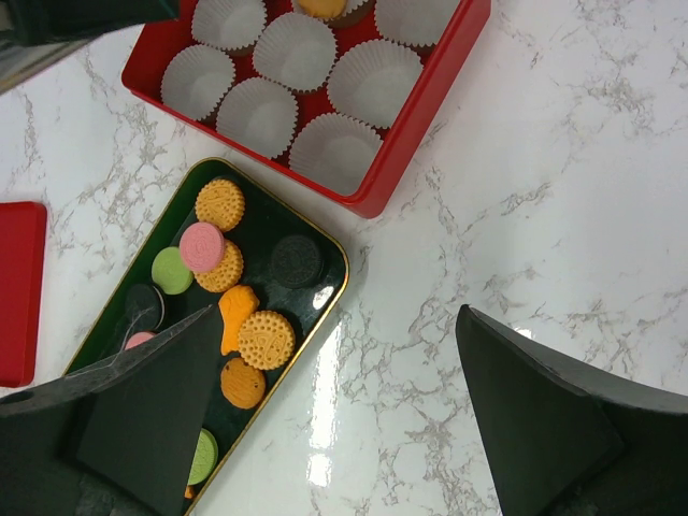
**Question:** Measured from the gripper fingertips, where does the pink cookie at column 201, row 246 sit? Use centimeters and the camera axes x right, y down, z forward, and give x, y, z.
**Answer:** -12.0, -3.1, 21.5

